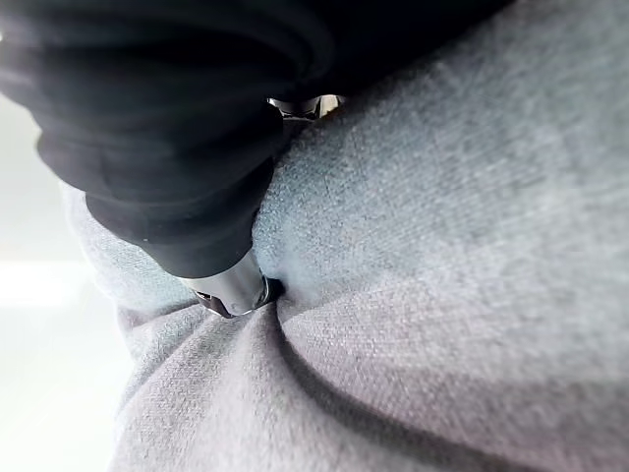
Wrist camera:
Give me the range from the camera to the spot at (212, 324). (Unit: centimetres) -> 10.3 cm
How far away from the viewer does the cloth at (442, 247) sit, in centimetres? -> 5.4 cm
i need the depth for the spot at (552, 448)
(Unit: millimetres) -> 43 mm
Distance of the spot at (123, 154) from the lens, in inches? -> 2.0 in
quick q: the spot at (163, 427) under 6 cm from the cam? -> No
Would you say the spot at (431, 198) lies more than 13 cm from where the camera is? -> No
